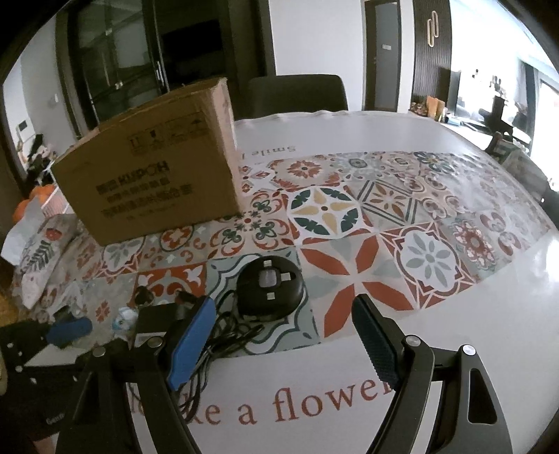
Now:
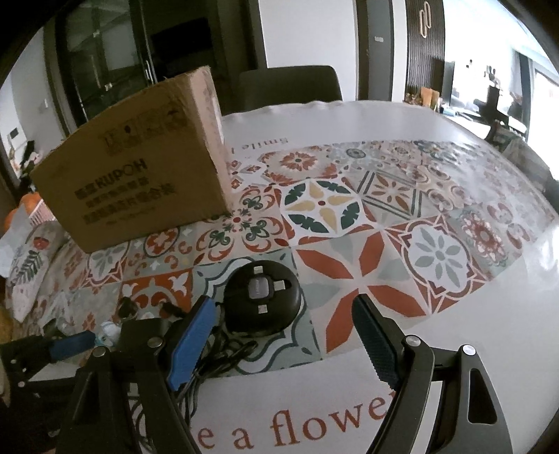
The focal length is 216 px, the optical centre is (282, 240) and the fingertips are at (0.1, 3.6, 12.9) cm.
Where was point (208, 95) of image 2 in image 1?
[226, 107]
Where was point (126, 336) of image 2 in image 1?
[141, 323]
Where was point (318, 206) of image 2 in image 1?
[321, 211]
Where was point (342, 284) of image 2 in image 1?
[339, 279]
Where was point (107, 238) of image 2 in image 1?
[123, 232]
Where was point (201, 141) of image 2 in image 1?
[220, 149]
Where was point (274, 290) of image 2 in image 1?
[280, 280]
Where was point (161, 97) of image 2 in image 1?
[187, 108]
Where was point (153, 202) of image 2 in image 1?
[172, 200]
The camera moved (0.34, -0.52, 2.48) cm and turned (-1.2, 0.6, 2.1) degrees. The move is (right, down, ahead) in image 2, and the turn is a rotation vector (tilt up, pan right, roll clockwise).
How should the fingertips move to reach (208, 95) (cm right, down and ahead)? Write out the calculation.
In image 1: (226, 107)
Lens distortion: too large to triangulate
Estimated depth ≈ 16.9 cm
Right of the camera ≈ -7.3 cm
Down from the camera ≈ -14.4 cm
Offset = (right, down, depth) - fingertips = (-7.3, -14.4, 16.9) - (0.1, 3.6, 12.9) = (-7.4, -18.0, 4.0) cm
Is that point where the fingertips would close? no
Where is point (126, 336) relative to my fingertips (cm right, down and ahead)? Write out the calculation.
In image 1: (141, 323)
Lens distortion: too large to triangulate
Estimated depth ≈ 11.5 cm
Right of the camera ≈ -11.3 cm
Down from the camera ≈ 7.0 cm
Offset = (right, down, depth) - fingertips = (-11.3, 7.0, 11.5) - (0.1, 3.6, 12.9) = (-11.4, 3.4, -1.4) cm
Is that point where the fingertips would close? no
